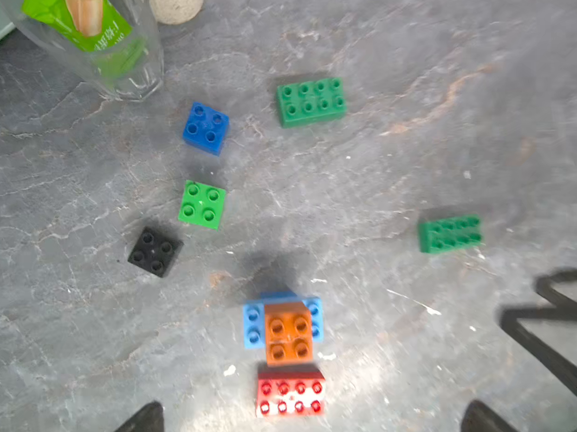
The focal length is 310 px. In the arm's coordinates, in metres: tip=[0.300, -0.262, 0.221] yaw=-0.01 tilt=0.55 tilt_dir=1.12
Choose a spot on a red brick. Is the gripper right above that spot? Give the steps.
Red brick: at (291, 397)
Going straight down, the gripper lands at: (264, 325)
Gap right in the image ≈ 0.033 m
Gap up in the image ≈ -0.082 m
Image right, in the arm's axes = (cos(yaw), sin(yaw)) = (cos(-0.01), sin(-0.01)) = (1.000, -0.010)
Image up, in the arm's axes = (-sin(yaw), cos(yaw)) = (0.010, 1.000)
Move = gap right × image right + gap up × image up = 0.033 × (1.000, -0.010) + (-0.082) × (0.010, 1.000) = (0.032, -0.082) m
Goal = tip + move = (0.300, -0.262) + (0.032, -0.082) = (0.332, -0.344) m
Length of the move = √(0.032² + (-0.082)²) = 0.088 m
Lined up (within 0.02 m)? 0.088 ≥ 0.02, so no
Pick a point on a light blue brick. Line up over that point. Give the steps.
Light blue brick: at (254, 327)
Going straight down, the gripper lands at: (264, 325)
Gap right in the image ≈ -0.004 m
Gap up in the image ≈ -0.011 m
Image right, in the arm's axes = (cos(yaw), sin(yaw)) = (cos(-0.01), sin(-0.01)) = (1.000, -0.010)
Image up, in the arm's axes = (-sin(yaw), cos(yaw)) = (0.010, 1.000)
Move = gap right × image right + gap up × image up = -0.004 × (1.000, -0.010) + (-0.011) × (0.010, 1.000) = (-0.004, -0.011) m
Goal = tip + move = (0.300, -0.262) + (-0.004, -0.011) = (0.296, -0.273) m
Length of the move = √((-0.004)² + (-0.011)²) = 0.012 m
Lined up before moving (within 0.02 m)? 0.012 < 0.02, so yes
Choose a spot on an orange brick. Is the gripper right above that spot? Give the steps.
Orange brick: at (288, 334)
Going straight down, the gripper lands at: (264, 325)
Gap right in the image ≈ 0.016 m
Gap up in the image ≈ -0.008 m
Image right, in the arm's axes = (cos(yaw), sin(yaw)) = (cos(-0.01), sin(-0.01)) = (1.000, -0.010)
Image up, in the arm's axes = (-sin(yaw), cos(yaw)) = (0.010, 1.000)
Move = gap right × image right + gap up × image up = 0.016 × (1.000, -0.010) + (-0.008) × (0.010, 1.000) = (0.016, -0.008) m
Goal = tip + move = (0.300, -0.262) + (0.016, -0.008) = (0.316, -0.270) m
Length of the move = √(0.016² + (-0.008)²) = 0.018 m
Lined up (within 0.02 m)? 0.018 < 0.02, so yes
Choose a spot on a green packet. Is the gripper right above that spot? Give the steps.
Green packet: at (75, 5)
Going straight down, the gripper lands at: (264, 325)
Gap right in the image ≈ -0.125 m
Gap up in the image ≈ 0.203 m
Image right, in the arm's axes = (cos(yaw), sin(yaw)) = (cos(-0.01), sin(-0.01)) = (1.000, -0.010)
Image up, in the arm's axes = (-sin(yaw), cos(yaw)) = (0.010, 1.000)
Move = gap right × image right + gap up × image up = -0.125 × (1.000, -0.010) + 0.203 × (0.010, 1.000) = (-0.123, 0.204) m
Goal = tip + move = (0.300, -0.262) + (-0.123, 0.204) = (0.177, -0.058) m
Length of the move = √((-0.123)² + 0.204²) = 0.238 m
Lined up (within 0.02 m)? 0.238 ≥ 0.02, so no
